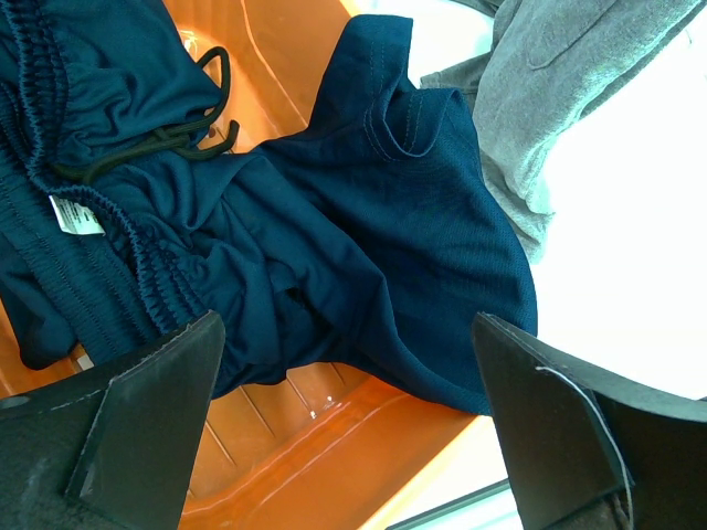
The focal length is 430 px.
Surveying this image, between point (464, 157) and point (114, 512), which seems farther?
point (464, 157)

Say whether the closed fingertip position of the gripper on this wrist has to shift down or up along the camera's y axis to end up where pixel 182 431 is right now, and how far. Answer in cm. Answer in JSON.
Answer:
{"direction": "down", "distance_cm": 2.4}

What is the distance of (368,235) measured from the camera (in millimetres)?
288

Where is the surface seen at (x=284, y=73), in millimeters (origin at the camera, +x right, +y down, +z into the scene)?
(-53, -146, 319)

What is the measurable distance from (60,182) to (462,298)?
0.246 metres

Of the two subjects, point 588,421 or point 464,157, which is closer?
point 588,421

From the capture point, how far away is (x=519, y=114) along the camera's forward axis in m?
0.299

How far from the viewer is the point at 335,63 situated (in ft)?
0.825

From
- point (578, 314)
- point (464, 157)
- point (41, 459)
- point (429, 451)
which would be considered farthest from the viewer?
point (578, 314)

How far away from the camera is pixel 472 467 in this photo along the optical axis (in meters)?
0.371

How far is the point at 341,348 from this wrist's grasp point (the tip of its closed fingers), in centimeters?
16.9

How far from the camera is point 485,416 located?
0.671 feet

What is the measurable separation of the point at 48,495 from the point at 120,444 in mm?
18

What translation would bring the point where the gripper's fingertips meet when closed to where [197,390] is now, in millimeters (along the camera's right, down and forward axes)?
(-44, 16, -25)

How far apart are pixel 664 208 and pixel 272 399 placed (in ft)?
1.651

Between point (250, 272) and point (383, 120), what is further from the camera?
point (250, 272)

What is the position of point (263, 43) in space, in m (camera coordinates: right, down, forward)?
(-0.069, -0.169, 0.320)

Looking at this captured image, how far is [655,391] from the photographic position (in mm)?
81

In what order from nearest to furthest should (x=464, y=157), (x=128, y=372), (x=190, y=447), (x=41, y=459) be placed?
(x=41, y=459) < (x=128, y=372) < (x=190, y=447) < (x=464, y=157)

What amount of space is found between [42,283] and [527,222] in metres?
0.381

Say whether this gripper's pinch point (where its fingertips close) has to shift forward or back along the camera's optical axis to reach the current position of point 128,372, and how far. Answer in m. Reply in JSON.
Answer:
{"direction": "back", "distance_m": 0.058}

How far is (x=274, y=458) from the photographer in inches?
12.26

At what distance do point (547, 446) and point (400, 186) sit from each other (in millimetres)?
184

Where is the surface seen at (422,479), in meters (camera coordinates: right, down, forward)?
(0.030, 0.094, 0.191)

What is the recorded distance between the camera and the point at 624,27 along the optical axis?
0.212 meters

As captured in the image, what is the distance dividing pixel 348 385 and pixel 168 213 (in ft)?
0.603

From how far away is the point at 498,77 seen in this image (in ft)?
1.078
